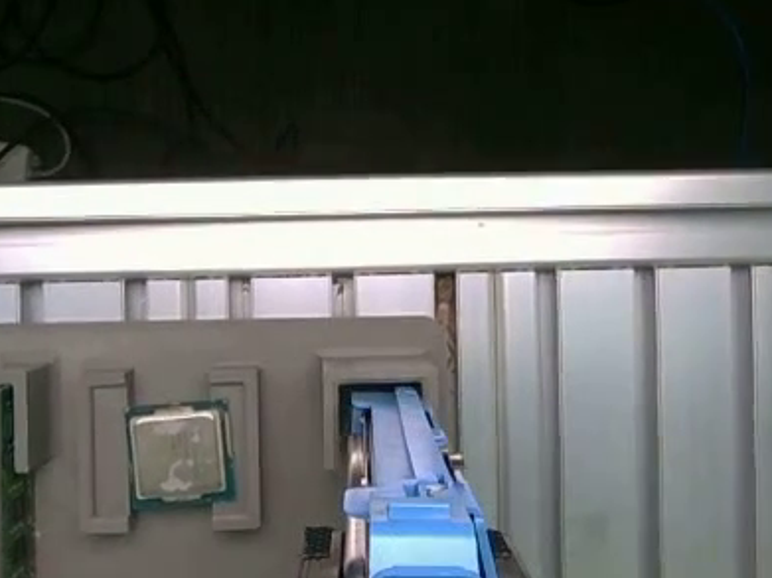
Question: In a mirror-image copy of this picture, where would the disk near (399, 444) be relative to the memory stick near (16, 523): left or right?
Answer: left

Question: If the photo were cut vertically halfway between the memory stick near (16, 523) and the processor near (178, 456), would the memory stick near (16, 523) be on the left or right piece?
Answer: left

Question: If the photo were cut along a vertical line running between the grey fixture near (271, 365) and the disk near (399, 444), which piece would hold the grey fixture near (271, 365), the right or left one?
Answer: left

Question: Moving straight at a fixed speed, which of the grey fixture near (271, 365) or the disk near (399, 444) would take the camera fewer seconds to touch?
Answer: the disk

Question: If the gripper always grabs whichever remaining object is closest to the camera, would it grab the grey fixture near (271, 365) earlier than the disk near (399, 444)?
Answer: no

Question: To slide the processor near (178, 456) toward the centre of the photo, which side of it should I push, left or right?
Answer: left

